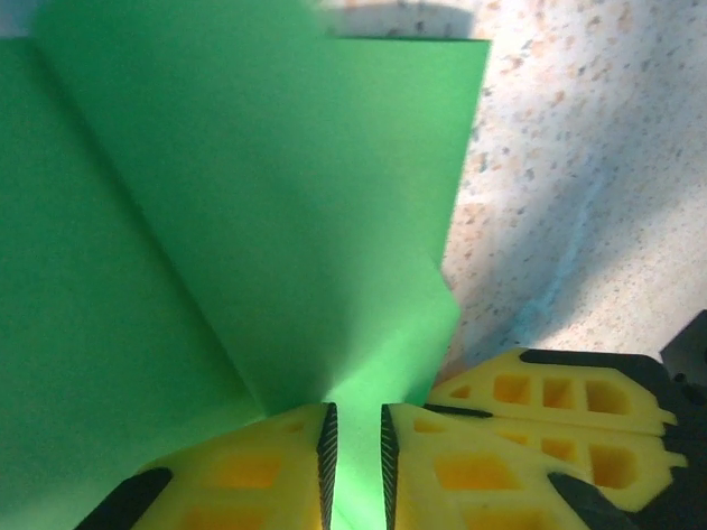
Prompt: Note to self: check how much farther the spot at (402, 342) is from the camera than the spot at (220, 300). Reply in plain English.
Response: 3.7 cm farther.

Prompt: Checking: how far is the spot at (30, 298) from my camera right now? Reply in plain English.
Response: 5.5 cm, roughly.

Prompt: Which is closer to the camera if you compare the spot at (193, 434) and the spot at (647, 167)? Reply in plain English.
Response: The spot at (193, 434) is closer.

Prompt: distance between the paper at pixel (252, 197) and the spot at (450, 482)? Reply in plain English.
Response: ~5.5 cm

Prompt: What's the spatial distance between the spot at (30, 298) and the spot at (647, 167)? Reply in plain English.
Response: 19.0 cm or so.

Prompt: Camera-to-paper at pixel (252, 197) range? Reply in plain English.
Response: Depth: 6.6 cm.

